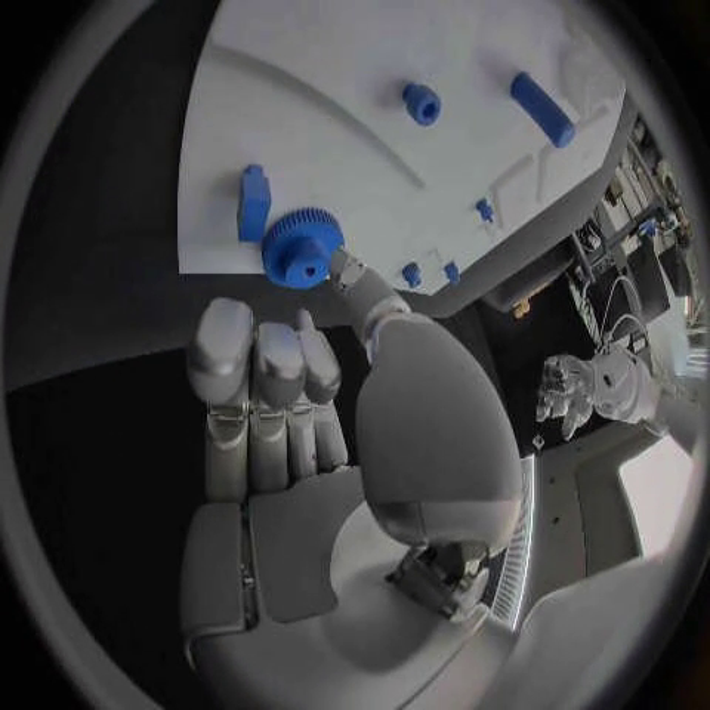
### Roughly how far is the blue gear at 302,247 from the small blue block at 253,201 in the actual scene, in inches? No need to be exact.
About 2 in apart.

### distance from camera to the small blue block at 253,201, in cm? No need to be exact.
I'd estimate 7 cm.

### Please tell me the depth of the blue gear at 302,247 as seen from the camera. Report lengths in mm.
Maybe 116 mm.

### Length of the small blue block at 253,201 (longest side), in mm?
31 mm or so.

